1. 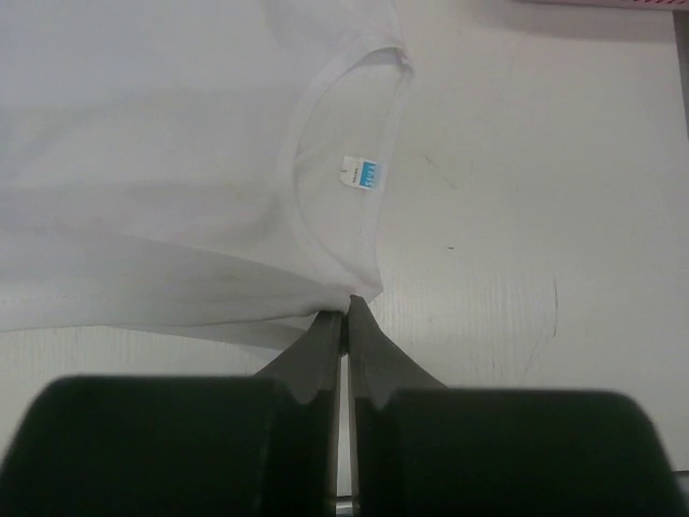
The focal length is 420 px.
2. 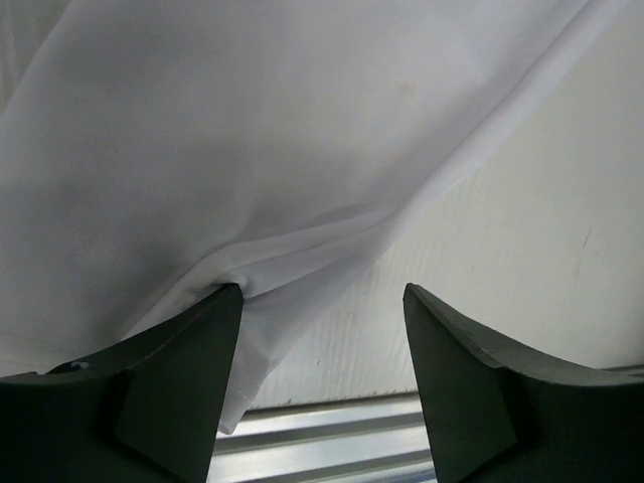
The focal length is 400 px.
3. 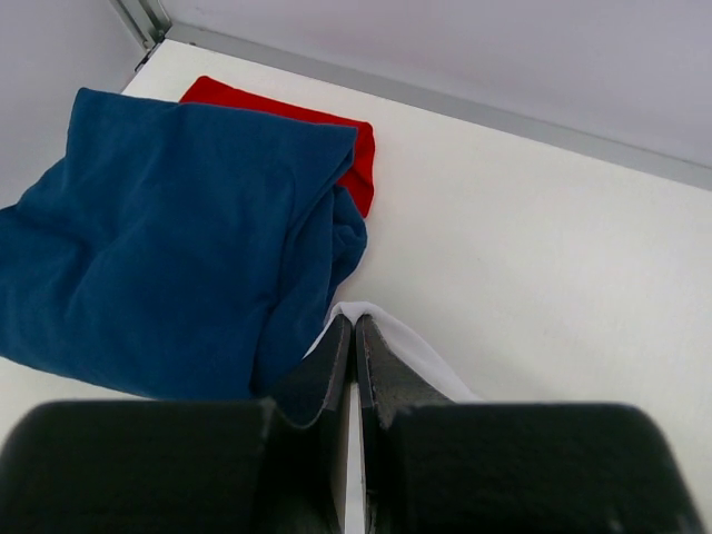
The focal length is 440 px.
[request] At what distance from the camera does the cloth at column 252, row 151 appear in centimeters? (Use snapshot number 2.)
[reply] 13.4 centimetres.
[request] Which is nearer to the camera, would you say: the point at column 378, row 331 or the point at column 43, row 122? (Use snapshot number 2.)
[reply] The point at column 43, row 122.
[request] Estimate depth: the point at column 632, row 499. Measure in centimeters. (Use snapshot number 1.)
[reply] 2.8 centimetres.
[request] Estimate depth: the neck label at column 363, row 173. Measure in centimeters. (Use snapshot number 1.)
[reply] 33.1 centimetres.
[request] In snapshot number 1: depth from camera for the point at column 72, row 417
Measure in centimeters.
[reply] 3.2 centimetres.
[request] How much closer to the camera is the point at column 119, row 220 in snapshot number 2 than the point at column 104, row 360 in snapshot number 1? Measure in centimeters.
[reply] 16.5 centimetres.
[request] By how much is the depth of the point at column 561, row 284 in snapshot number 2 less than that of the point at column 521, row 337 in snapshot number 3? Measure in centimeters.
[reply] 5.0 centimetres.
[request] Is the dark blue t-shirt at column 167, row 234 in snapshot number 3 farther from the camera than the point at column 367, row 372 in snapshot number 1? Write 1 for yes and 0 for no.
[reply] 1
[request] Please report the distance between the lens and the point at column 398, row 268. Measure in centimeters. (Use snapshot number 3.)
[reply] 29.2 centimetres.
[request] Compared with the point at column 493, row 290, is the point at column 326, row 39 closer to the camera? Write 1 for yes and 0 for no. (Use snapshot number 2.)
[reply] 1
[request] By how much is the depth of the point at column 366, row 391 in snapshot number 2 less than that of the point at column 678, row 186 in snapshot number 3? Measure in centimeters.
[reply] 9.3 centimetres.
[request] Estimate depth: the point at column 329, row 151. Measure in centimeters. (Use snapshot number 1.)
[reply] 33.0 centimetres.
